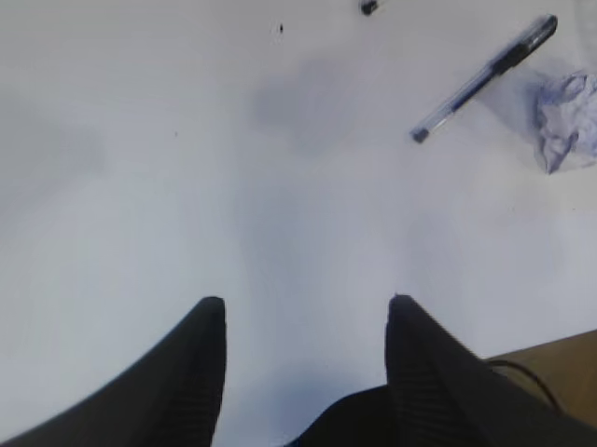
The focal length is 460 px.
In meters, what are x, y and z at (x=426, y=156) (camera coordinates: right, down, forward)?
(0.094, -0.038, 0.339)

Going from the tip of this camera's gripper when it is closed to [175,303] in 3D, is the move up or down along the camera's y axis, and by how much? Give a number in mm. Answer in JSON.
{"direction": "down", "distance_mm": 30}

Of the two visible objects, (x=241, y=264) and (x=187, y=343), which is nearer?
(x=187, y=343)

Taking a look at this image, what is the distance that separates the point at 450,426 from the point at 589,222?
0.37 meters

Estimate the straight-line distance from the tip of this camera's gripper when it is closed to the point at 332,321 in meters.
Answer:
0.21

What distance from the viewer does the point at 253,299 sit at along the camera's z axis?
1.019ft

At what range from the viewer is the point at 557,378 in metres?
0.38

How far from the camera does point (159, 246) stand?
0.29 m

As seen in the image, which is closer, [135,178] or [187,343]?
[187,343]

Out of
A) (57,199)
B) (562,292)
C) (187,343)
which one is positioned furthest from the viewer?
(562,292)

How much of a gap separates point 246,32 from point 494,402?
0.926 ft

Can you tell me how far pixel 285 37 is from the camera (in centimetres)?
31.1

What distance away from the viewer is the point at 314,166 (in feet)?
1.04

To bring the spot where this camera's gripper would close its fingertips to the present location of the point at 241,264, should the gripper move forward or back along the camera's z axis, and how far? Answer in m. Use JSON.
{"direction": "forward", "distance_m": 0.187}

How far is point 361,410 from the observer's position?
33.3 cm

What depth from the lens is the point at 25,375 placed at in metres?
0.28

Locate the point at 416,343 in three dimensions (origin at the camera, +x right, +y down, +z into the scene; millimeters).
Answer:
(24, 28, 94)

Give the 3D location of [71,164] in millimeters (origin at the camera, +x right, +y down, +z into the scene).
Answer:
(-138, -27, 281)

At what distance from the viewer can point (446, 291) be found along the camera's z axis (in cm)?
34.7

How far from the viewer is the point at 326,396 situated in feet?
1.07

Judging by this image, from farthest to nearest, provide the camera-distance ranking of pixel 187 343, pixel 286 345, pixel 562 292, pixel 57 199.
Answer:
1. pixel 562 292
2. pixel 286 345
3. pixel 57 199
4. pixel 187 343

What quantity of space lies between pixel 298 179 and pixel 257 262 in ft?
0.21

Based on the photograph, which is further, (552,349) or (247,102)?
(552,349)

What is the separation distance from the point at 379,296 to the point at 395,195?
0.246 ft

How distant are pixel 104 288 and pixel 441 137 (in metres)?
0.26

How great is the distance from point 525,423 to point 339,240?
10.16 inches

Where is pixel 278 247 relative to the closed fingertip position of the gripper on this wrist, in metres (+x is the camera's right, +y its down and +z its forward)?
(-0.016, -0.005, 0.193)
